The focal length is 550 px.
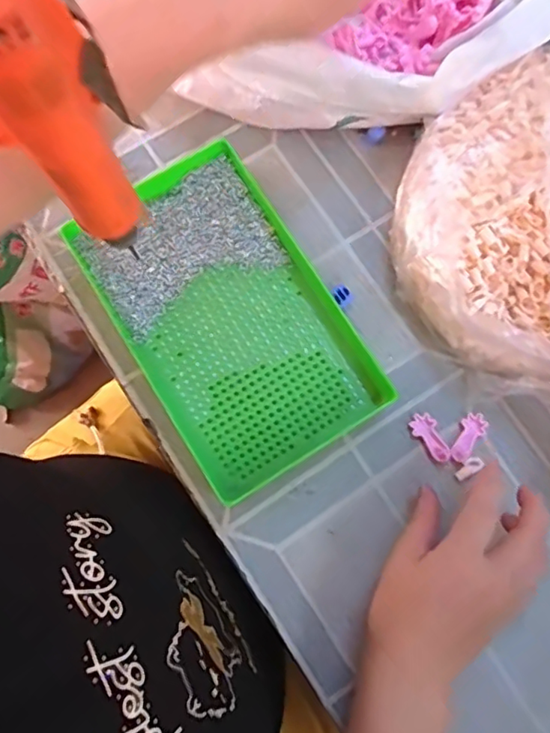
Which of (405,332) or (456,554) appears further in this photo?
(405,332)

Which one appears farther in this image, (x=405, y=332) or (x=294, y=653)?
(x=405, y=332)

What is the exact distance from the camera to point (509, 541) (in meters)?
0.355

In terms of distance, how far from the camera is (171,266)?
0.429 m

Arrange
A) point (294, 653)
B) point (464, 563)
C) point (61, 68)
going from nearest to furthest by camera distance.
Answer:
point (61, 68), point (464, 563), point (294, 653)

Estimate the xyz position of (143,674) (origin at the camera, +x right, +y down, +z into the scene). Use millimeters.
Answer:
(-55, 130, 231)

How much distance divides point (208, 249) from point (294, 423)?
15.2 cm

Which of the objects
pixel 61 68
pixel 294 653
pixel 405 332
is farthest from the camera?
pixel 405 332

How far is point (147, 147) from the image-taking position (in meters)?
0.470

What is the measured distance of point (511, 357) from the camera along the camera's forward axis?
0.409 m

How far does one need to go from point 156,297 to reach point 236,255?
7.1 centimetres

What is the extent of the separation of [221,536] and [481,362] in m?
0.237

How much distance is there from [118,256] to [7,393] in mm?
758

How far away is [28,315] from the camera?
3.340 ft

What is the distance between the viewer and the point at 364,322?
0.443m

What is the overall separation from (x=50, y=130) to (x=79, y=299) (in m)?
0.254

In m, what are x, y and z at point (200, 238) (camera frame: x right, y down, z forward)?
(-0.059, -0.101, 0.432)

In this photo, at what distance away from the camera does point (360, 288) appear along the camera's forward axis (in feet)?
1.478

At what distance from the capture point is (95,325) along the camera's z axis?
439mm

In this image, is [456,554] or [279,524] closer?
[456,554]

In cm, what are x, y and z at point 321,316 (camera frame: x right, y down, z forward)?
(3.6, -3.9, 43.2)

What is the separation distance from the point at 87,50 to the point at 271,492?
31.5 cm

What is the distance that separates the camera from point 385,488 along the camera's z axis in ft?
1.376
